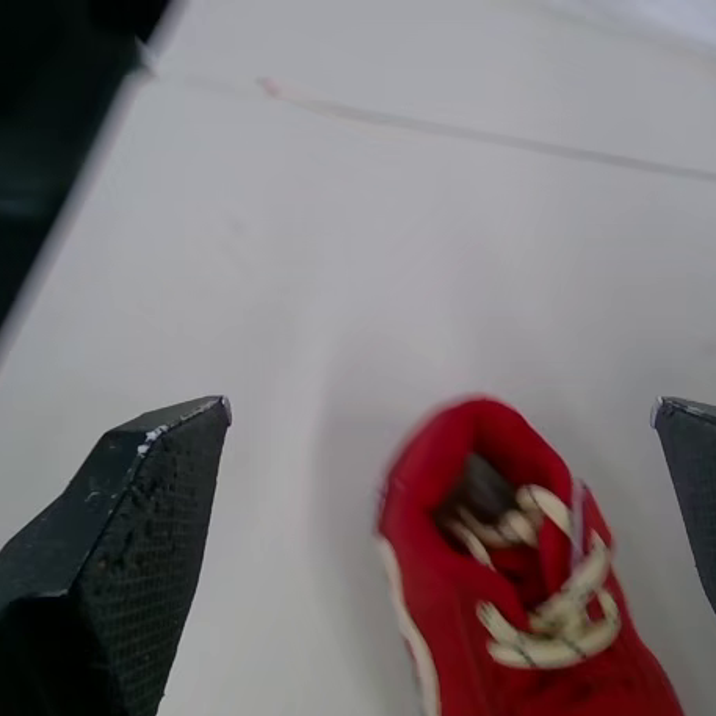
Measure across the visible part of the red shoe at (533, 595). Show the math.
Real span ≈ 5.8 cm
Opposite edges: (409, 647), (610, 564)
Span in pixels = sqrt((610 - 409)^2 + (647 - 564)^2) = 217 px
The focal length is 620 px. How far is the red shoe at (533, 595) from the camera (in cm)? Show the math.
Depth = focal length * real span / span in pixels = 620 * 5.8 / 217 = 16.6 cm
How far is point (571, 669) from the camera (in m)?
0.16
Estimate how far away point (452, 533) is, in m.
0.18
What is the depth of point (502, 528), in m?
0.17
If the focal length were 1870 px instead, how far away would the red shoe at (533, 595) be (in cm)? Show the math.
Depth = focal length * real span / span in pixels = 1870 * 5.8 / 217 = 50.0 cm
